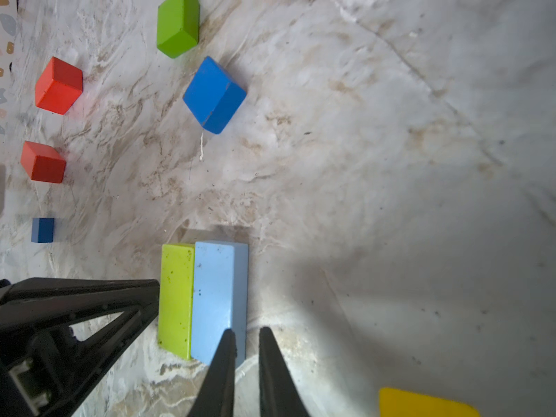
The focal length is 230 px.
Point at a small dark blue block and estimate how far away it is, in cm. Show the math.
Position in the image: (42, 229)
Opposite edges: (42, 242), (43, 217)
Size in the image = sqrt((43 - 42)^2 + (242 - 217)^2) = 25 px
Actual size: about 3.0 cm
Depth = focal length * actual size / size in the image = 230 * 3.0 / 25 = 27.6 cm
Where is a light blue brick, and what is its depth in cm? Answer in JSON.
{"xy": [214, 295], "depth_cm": 12.5}
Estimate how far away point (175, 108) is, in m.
0.18
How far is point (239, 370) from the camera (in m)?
0.13
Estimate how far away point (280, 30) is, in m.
0.13
